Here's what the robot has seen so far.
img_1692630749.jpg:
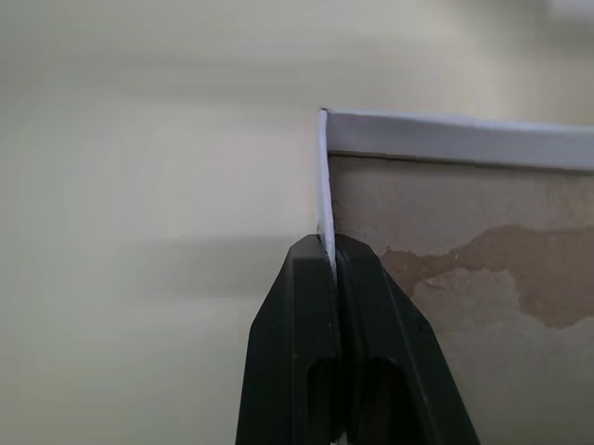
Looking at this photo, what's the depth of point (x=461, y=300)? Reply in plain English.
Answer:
I'd say 10.3 cm.
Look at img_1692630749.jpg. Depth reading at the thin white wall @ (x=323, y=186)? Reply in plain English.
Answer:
Approximately 8.9 cm.
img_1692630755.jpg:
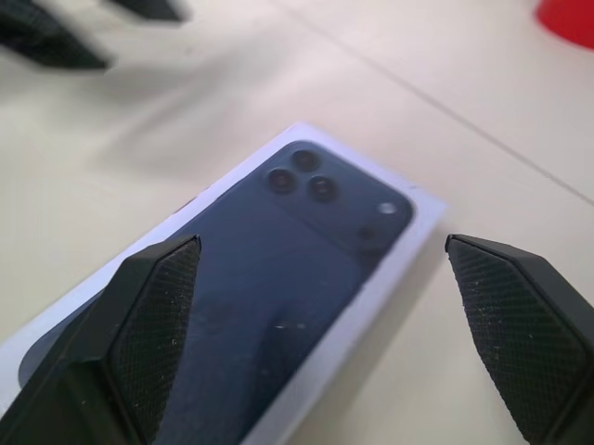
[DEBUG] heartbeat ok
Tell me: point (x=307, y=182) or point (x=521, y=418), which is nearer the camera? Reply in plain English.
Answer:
Point (x=521, y=418) is nearer the lens.
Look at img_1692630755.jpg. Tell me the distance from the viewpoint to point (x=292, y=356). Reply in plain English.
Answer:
That's 13.5 cm.
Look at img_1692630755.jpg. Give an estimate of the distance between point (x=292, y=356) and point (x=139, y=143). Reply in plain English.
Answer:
That's roughly 17.1 cm.
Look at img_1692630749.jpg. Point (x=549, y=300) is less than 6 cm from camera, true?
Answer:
No
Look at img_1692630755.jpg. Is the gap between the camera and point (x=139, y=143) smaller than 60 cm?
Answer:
Yes
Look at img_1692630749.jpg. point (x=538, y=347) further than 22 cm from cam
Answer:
No
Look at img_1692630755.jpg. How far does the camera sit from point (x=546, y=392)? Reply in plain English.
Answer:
It's 6.4 cm away.
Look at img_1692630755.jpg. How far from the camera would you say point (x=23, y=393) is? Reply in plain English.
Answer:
The depth is 5.4 cm.
